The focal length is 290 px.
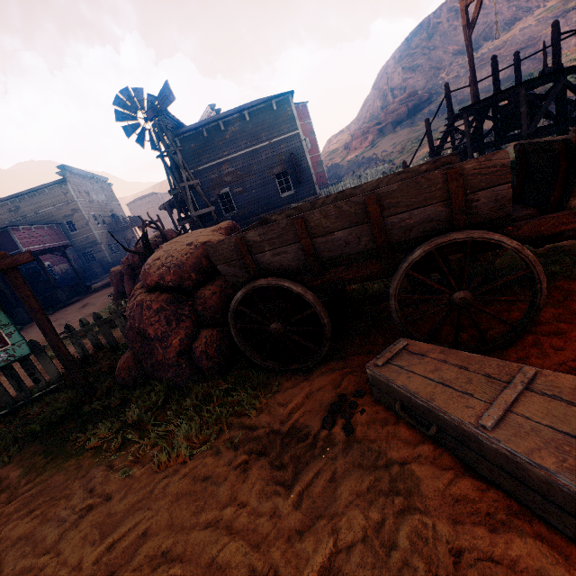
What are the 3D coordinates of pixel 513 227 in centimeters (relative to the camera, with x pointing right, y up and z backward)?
(181, 49, -231)

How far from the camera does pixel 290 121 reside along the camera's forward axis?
17.8m

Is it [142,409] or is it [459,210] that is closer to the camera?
[459,210]

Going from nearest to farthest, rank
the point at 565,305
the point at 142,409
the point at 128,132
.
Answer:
the point at 565,305
the point at 142,409
the point at 128,132

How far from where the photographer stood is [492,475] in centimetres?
157

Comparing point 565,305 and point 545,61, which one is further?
point 545,61

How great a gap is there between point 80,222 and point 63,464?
3899 centimetres

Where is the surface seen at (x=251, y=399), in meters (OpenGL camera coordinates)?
(-0.37, -1.13, -2.93)

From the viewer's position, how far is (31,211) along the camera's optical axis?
32594mm

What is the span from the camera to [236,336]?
10.9 ft

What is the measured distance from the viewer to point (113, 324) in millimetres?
7926

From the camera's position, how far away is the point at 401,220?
2.46 m

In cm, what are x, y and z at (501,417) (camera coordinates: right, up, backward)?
(116, -70, -156)

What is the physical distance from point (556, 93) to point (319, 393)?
35.6 feet

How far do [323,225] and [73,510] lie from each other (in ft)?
10.7

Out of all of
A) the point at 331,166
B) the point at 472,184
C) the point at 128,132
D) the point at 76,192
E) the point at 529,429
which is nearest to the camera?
the point at 529,429

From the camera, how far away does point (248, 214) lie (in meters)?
19.4

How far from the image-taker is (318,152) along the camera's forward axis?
37.6 metres

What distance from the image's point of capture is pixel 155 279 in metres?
3.92

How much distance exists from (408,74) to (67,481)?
75850mm

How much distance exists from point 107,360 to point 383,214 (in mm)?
5225

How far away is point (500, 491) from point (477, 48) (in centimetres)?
6989

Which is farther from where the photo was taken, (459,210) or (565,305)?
(565,305)
